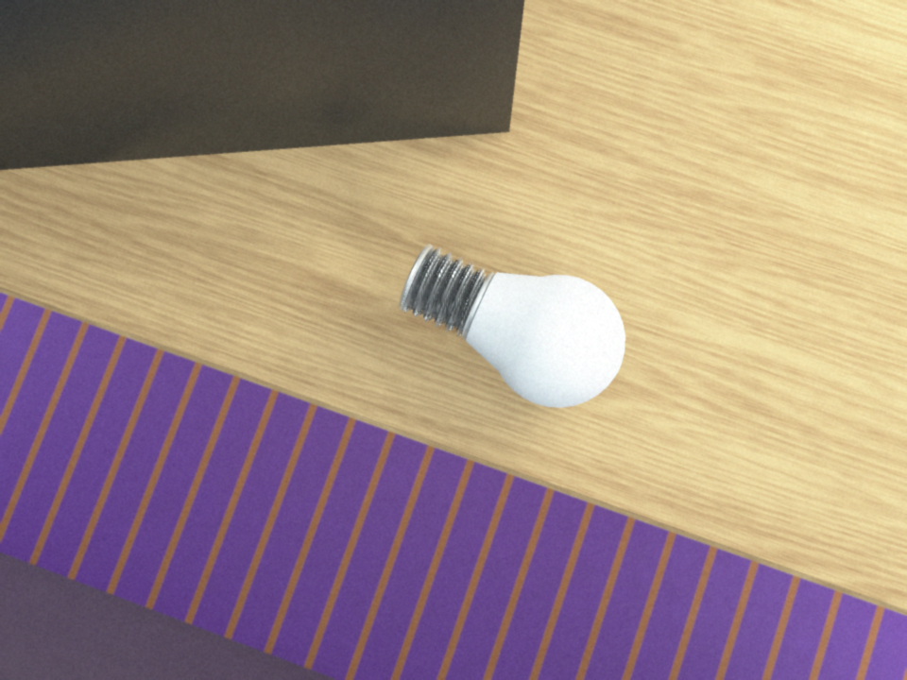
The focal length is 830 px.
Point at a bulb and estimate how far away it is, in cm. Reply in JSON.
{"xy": [523, 326], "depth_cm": 26.8}
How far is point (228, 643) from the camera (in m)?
1.064
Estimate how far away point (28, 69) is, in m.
0.242
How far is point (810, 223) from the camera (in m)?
0.312
